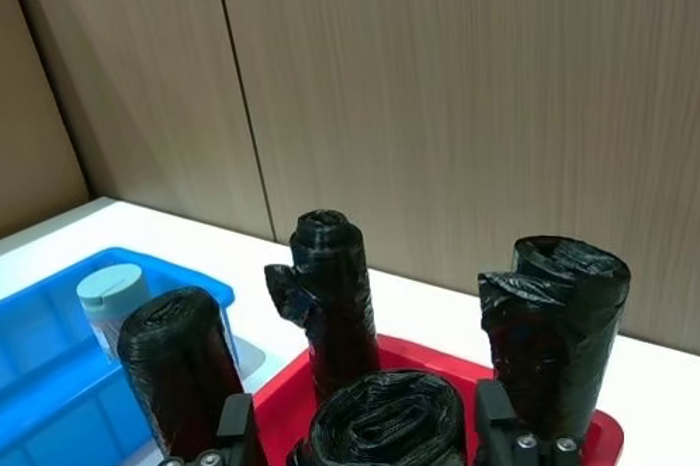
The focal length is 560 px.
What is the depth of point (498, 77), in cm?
39.9
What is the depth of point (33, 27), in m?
0.77
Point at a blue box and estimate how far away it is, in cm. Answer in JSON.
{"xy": [14, 409], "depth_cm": 42.8}
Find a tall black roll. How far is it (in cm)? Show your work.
Position in the image: (553, 310)
Opposite edges: (482, 316), (609, 353)
Apparent size = sqrt((609 - 482)**2 + (353 - 316)**2) = 132 px
Actual size ~ 5.1 cm
Depth = focal length * actual size / apparent size = 560 * 5.1 / 132 = 21.6 cm
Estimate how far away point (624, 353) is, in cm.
41.0
